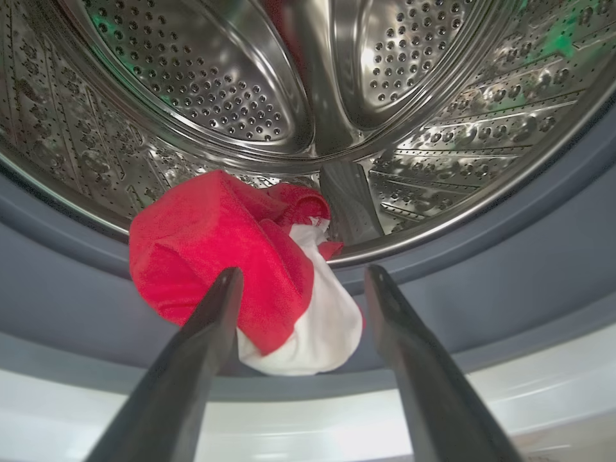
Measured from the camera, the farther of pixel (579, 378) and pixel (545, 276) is pixel (579, 378).
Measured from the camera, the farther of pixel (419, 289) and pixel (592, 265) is pixel (419, 289).
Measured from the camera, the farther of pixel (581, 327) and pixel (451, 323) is pixel (451, 323).
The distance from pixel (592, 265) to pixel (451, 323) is 7 centimeters.
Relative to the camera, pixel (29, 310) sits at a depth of 14 centimeters.
